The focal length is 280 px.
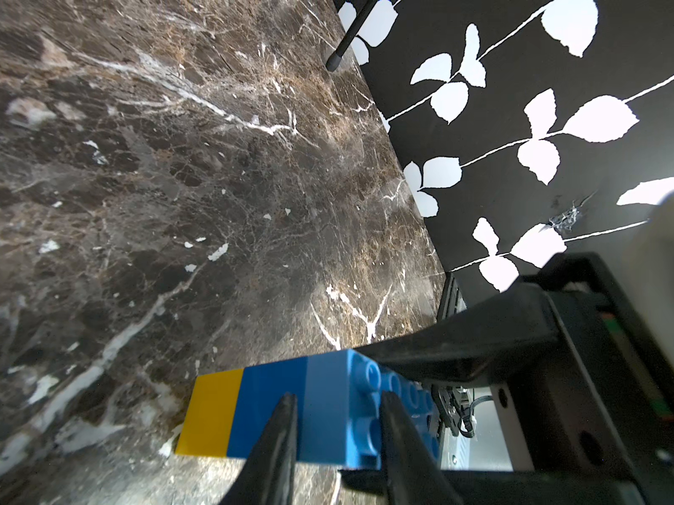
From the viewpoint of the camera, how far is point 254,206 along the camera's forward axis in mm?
209

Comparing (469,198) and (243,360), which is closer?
(243,360)

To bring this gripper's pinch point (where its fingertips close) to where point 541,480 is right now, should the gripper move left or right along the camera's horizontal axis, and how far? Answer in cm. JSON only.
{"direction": "right", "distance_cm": 5.5}

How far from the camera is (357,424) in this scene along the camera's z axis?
8.8 cm

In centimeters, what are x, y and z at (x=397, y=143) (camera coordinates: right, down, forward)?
(15.0, -25.6, 70.2)

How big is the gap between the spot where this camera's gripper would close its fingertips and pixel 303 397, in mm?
10

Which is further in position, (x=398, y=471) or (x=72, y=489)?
(x=72, y=489)

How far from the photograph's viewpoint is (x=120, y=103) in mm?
149

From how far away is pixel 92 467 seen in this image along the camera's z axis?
0.104 m

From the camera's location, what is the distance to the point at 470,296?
2.451 ft

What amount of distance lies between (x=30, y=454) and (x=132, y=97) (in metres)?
0.158

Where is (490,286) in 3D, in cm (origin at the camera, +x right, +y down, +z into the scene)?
(38.4, 7.8, 71.8)

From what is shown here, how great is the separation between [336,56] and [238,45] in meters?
0.218

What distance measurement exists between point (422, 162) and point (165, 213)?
0.645 m

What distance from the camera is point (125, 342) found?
0.402ft

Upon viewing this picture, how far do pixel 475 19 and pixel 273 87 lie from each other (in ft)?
1.715

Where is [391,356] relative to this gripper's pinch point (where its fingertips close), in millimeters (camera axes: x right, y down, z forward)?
(22, -11, 12)

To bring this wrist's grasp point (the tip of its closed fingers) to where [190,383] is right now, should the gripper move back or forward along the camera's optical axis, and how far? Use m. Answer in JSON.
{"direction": "forward", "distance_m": 0.043}

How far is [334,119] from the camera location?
37.6 cm

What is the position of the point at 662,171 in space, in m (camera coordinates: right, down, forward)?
(0.593, -0.138, 0.523)

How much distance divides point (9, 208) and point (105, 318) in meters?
0.051

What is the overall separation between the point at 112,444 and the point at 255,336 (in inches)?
3.15

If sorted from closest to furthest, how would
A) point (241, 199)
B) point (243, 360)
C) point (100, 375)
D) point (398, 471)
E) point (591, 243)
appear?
point (398, 471), point (100, 375), point (243, 360), point (241, 199), point (591, 243)

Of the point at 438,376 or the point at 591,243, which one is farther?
the point at 591,243

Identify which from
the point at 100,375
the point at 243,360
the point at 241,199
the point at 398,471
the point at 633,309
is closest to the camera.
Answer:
the point at 398,471

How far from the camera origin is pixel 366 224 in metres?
0.364

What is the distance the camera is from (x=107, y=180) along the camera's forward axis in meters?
0.133
